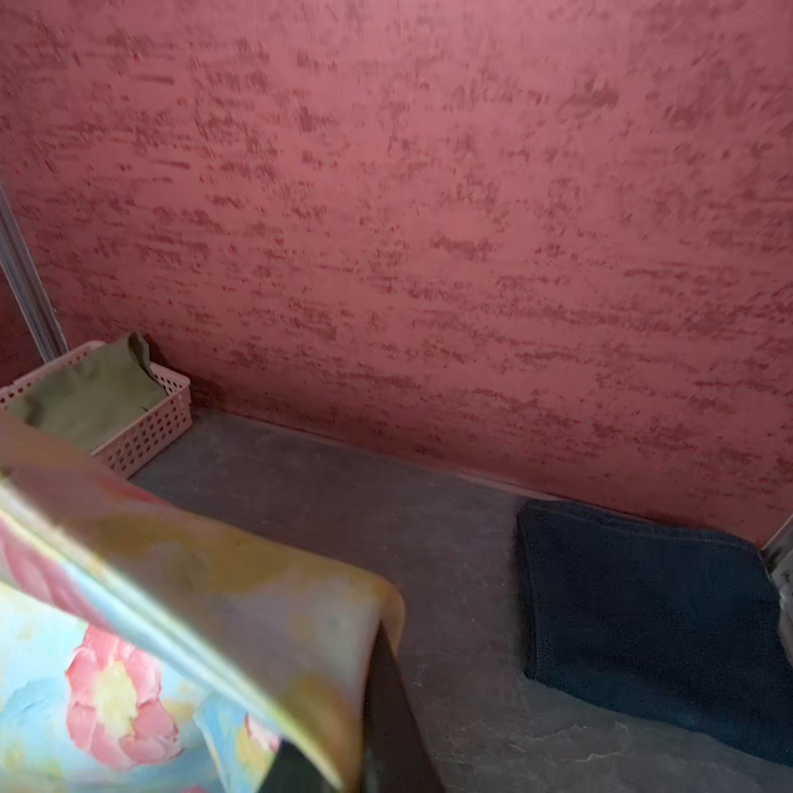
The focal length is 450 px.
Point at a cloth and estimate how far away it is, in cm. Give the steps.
Pixel: (650, 601)
Edge pixels: (650, 718), (711, 532)
Size in the image = sqrt((711 - 650)**2 + (718 - 532)**2) = 196 px
True size ~ 20.6 cm
Distance from the camera = focal length * true size / size in the image = 450 * 20.6 / 196 = 47.3 cm
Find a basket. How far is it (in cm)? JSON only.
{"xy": [139, 441], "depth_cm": 66.9}
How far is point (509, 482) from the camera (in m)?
0.663
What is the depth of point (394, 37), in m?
0.425
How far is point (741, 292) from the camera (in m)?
0.446
